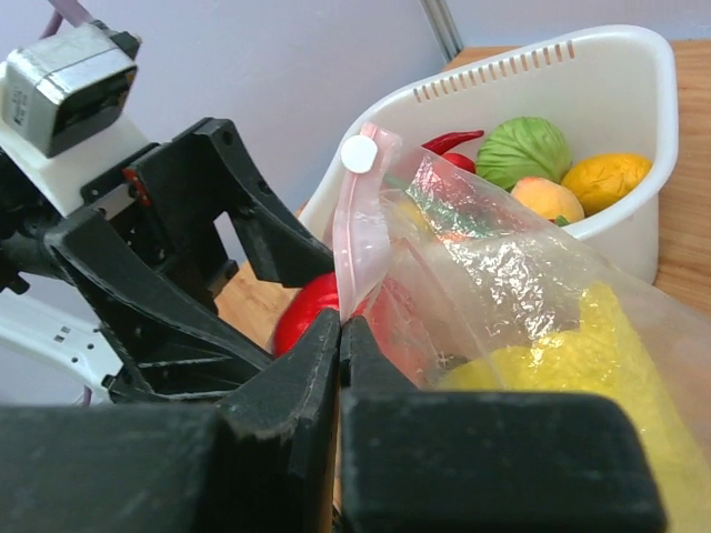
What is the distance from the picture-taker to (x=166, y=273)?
0.778 feet

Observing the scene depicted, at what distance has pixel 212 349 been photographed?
211 mm

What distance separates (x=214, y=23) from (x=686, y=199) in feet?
2.187

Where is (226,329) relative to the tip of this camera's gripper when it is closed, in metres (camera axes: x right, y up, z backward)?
(-0.053, -0.010, -0.062)

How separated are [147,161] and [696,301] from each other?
1.395ft

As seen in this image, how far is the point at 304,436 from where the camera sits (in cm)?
6.3

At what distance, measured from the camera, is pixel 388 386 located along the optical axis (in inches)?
3.42

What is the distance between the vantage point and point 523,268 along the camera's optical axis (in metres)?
0.190

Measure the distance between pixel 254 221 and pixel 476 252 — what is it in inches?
5.10

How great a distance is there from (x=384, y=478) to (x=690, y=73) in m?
0.720

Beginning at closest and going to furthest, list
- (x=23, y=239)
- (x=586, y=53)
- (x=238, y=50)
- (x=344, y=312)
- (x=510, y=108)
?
(x=344, y=312) → (x=23, y=239) → (x=586, y=53) → (x=510, y=108) → (x=238, y=50)

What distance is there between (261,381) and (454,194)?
13.3 cm

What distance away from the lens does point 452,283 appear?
180 millimetres

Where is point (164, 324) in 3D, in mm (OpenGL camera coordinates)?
(-81, -25, -203)

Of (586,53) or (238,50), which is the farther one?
(238,50)

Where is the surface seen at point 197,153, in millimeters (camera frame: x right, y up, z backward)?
(-82, 58, -247)

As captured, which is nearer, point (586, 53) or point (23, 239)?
point (23, 239)

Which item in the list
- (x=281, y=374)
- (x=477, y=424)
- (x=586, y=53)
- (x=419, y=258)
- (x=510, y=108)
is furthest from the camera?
(x=510, y=108)

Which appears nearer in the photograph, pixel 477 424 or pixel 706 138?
pixel 477 424

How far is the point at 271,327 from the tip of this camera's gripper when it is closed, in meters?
0.529

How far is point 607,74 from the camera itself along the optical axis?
461 millimetres

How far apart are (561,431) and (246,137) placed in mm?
819

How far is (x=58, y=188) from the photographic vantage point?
7.83 inches

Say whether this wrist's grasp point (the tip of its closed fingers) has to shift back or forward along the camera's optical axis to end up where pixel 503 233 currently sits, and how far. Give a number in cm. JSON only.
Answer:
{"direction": "forward", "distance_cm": 4.5}

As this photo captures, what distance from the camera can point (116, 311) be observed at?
0.666 ft

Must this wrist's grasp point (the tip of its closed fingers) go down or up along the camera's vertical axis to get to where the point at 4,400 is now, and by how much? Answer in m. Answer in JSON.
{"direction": "down", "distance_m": 0.185}

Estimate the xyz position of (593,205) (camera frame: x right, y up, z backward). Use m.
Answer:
(0.235, 0.060, -0.464)
